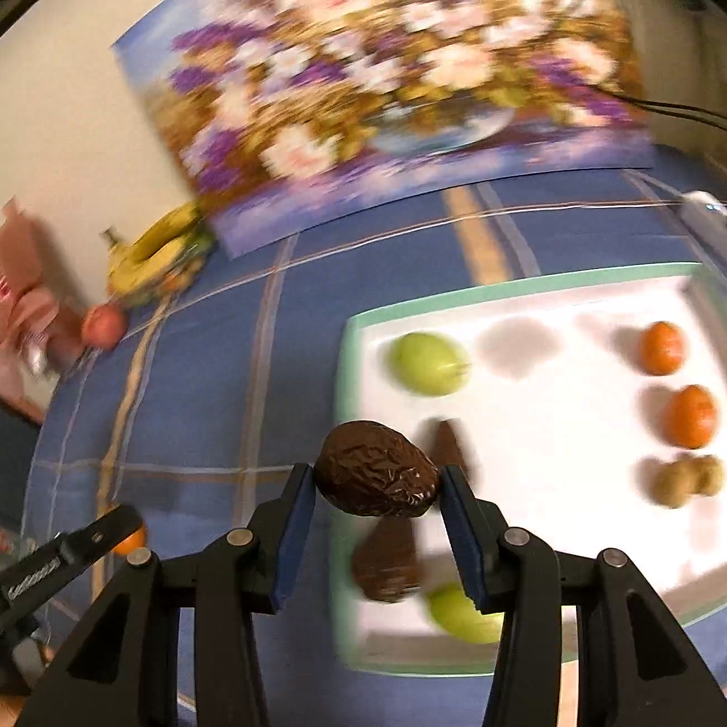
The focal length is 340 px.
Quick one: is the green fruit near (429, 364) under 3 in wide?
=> Yes.
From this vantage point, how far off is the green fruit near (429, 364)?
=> I'd say 7.8 in.
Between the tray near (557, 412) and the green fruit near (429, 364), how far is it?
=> Estimated: 3.4 in.
